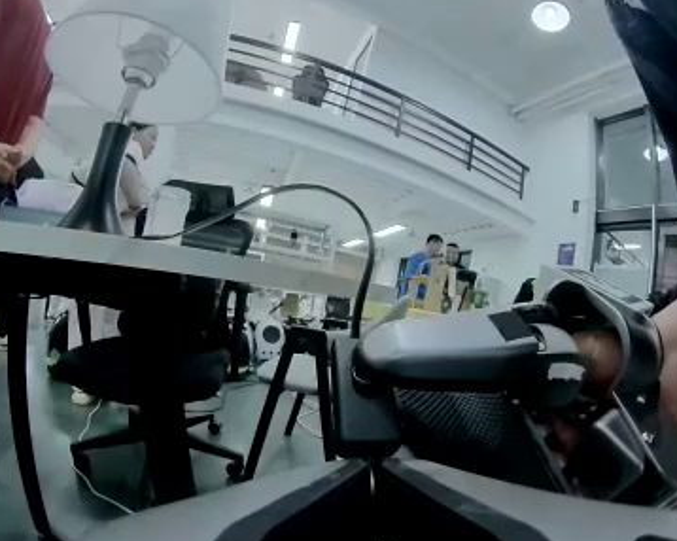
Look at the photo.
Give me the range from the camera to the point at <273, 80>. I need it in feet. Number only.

11.5

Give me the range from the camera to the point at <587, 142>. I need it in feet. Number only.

11.4

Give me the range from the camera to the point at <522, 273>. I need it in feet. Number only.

13.7

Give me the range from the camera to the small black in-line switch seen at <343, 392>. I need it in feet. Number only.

0.3

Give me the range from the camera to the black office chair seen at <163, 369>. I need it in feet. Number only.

1.9

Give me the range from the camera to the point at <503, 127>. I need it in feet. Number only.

14.5

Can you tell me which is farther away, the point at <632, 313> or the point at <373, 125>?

point at <373, 125>

